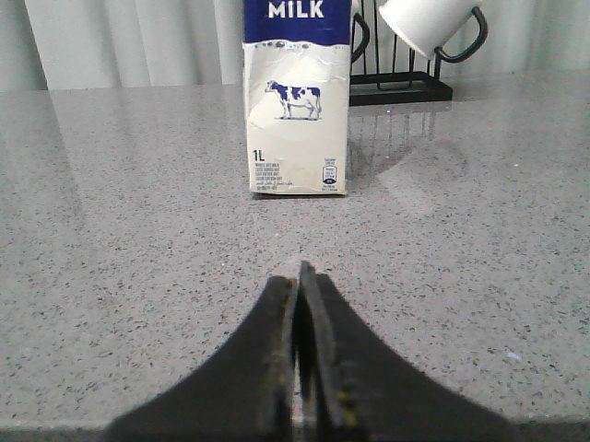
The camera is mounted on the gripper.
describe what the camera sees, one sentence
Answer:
A blue and white milk carton stands on a speckled grey countertop with a white mug on a black rack behind it, and the dark gripper shows at the bottom.
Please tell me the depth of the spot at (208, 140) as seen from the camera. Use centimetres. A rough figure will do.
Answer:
About 48 cm.
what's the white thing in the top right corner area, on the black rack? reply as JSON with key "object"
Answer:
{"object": "mug"}
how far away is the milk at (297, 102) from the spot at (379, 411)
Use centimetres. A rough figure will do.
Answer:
About 27 cm.
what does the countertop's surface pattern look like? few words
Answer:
fine grey speckles
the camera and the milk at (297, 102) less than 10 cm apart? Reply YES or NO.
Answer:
NO.
